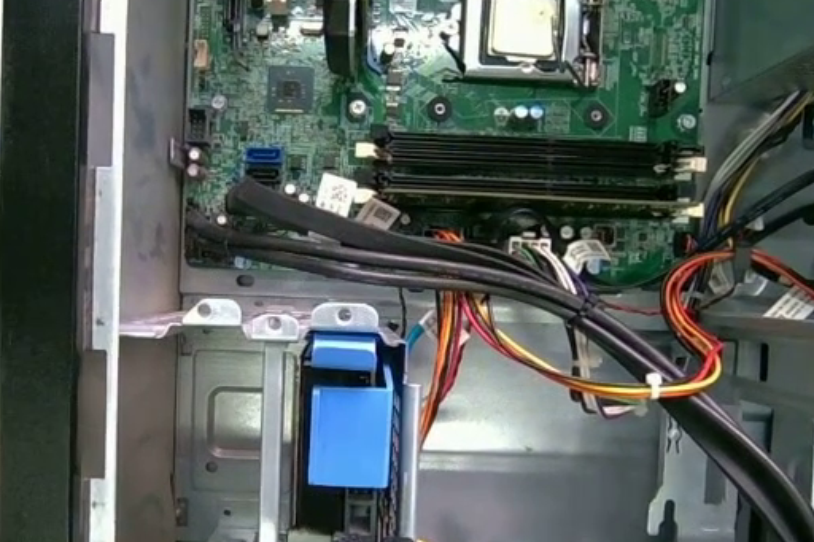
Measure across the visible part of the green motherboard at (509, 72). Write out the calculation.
True size ~ 24.4 cm
Edge pixels: (189, 72), (701, 72)
Size in the image = 701 - 189 = 512 px
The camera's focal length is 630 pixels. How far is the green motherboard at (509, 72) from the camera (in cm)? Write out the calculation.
Depth = focal length * true size / size in the image = 630 * 24.4 / 512 = 30.0 cm
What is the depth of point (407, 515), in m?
0.175
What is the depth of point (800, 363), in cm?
22.7
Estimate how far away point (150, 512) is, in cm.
26.6
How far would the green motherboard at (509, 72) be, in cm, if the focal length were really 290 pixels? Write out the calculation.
Depth = focal length * true size / size in the image = 290 * 24.4 / 512 = 13.8 cm
